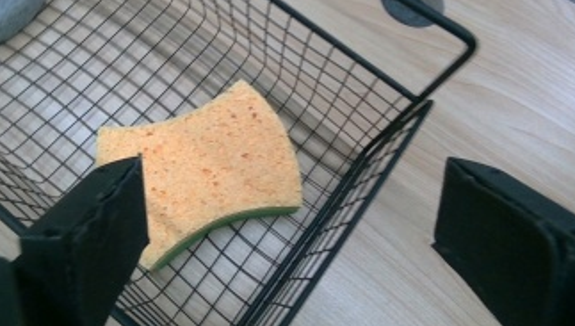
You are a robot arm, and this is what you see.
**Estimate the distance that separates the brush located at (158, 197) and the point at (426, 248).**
I don't see the brush anywhere in the frame.

**how far is the point at (153, 198) from the sponge located at (207, 161) in real life**
Estimated: 1.3 inches.

